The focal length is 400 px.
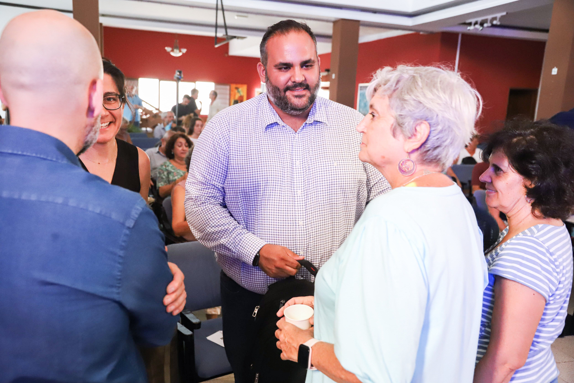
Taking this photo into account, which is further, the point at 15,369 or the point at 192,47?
the point at 192,47

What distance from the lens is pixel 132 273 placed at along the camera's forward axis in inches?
30.4

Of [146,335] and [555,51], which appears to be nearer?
[146,335]

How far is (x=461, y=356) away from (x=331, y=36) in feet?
37.5

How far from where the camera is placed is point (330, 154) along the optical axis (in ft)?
5.73

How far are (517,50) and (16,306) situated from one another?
1135 cm

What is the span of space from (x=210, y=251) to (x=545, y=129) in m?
1.88

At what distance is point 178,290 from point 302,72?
3.87 ft

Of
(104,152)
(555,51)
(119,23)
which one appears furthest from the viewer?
(119,23)

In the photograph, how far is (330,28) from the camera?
10.3m

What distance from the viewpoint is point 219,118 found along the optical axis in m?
1.80

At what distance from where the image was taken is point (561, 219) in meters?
1.25

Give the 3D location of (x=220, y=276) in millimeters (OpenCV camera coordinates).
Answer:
(-335, 426, 2014)

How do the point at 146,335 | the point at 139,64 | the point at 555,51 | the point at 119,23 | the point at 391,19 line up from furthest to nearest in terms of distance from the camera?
the point at 139,64
the point at 119,23
the point at 391,19
the point at 555,51
the point at 146,335

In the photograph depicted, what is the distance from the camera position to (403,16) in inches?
325

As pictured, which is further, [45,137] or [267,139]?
[267,139]

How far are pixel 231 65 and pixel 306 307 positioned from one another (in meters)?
14.7

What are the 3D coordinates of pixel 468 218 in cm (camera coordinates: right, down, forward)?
(44, 7, 96)

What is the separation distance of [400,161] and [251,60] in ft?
49.7

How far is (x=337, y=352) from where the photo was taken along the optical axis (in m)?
0.87

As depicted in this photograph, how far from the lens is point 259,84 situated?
1550 cm

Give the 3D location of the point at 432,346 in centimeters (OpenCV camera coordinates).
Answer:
(33, 35, 90)

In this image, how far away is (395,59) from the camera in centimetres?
997
